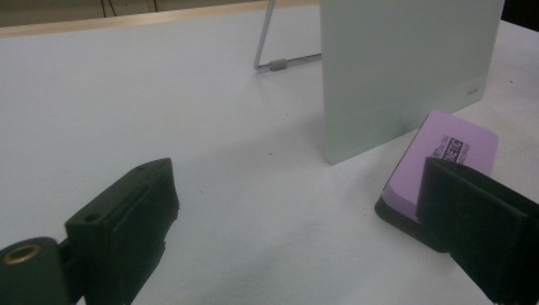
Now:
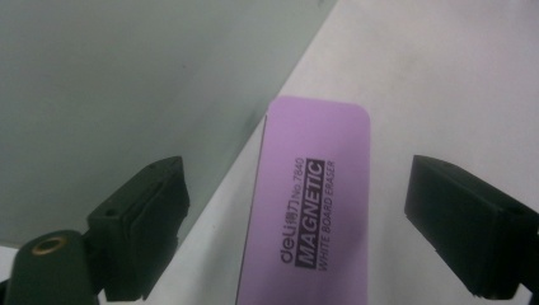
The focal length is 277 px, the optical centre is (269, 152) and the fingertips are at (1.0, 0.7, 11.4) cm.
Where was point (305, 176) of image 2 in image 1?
[449, 143]
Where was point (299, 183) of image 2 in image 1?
[444, 144]
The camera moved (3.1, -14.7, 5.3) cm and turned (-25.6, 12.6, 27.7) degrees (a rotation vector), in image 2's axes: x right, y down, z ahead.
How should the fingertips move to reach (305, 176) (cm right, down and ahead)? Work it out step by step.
Same point in image 1: (449, 143)
Lens distortion: small
Without the rotation = (449, 143) rotated by (25.6, -12.6, -27.7) degrees = (341, -58)
Parallax in y = -58 - 176 = -234 px
Pixels from centre = -58 - 152 = -210 px
Depth = (focal length · move down - pixels from centre · move ahead) / parallax = (277 · (-14.7) - (-210) · 5.3) / (-234) = (-4071.9 - (-1113)) / (-234) = -2958.9 / (-234) = 12.6 cm
Right of the camera = (x - centre x) · depth / focal length = (305 - 269) · 12.6 / 277 = 1.6 cm
Down from the camera = (y - centre y) · depth / focal length = (176 - 152) · 12.6 / 277 = 1.1 cm
From the fingertips = (right, down, depth) - fingertips = (1.6, 1.1, 12.6) - (1.0, 0.7, 11.4) = (0.6, 0.4, 1.2) cm
If I closed now, would that point be between the fingertips? maybe
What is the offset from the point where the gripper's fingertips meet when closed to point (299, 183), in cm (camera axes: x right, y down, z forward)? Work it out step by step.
Same point in image 1: (444, 144)
Lens distortion: small
Without the rotation = (444, 144) rotated by (25.6, -12.6, -27.7) degrees = (337, -55)
Parallax in y = -55 - 183 = -238 px
Pixels from centre = -55 - 152 = -207 px
Depth = (focal length · move down - pixels from centre · move ahead) / parallax = (277 · (-14.7) - (-207) · 5.3) / (-238) = (-4071.9 - (-1097.1)) / (-238) = -2974.8 / (-238) = 12.5 cm
Right of the camera = (x - centre x) · depth / focal length = (299 - 269) · 12.5 / 277 = 1.4 cm
Down from the camera = (y - centre y) · depth / focal length = (183 - 152) · 12.5 / 277 = 1.4 cm
From the fingertips = (right, down, depth) - fingertips = (1.4, 1.4, 12.5) - (1.0, 0.7, 11.4) = (0.4, 0.7, 1.1) cm
If I closed now, would that point be between the fingertips? maybe
